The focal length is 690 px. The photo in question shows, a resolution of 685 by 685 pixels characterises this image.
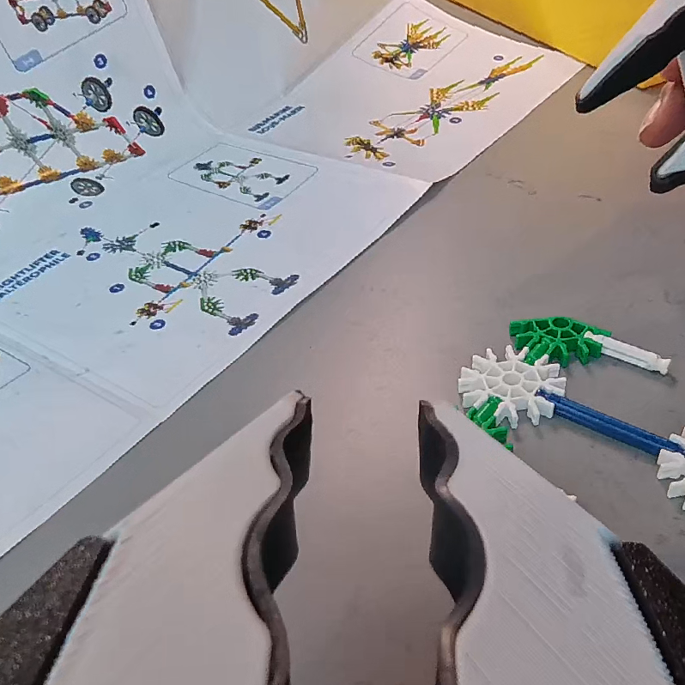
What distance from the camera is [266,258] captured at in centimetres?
34.0

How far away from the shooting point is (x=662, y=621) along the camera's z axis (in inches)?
3.01

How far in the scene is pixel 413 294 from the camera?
307mm

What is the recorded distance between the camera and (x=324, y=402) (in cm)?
26.0

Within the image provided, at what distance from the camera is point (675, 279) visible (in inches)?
11.57

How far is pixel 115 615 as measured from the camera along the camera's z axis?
0.080 m

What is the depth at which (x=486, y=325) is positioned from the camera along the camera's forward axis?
0.933 ft

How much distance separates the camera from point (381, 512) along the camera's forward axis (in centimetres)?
21.7
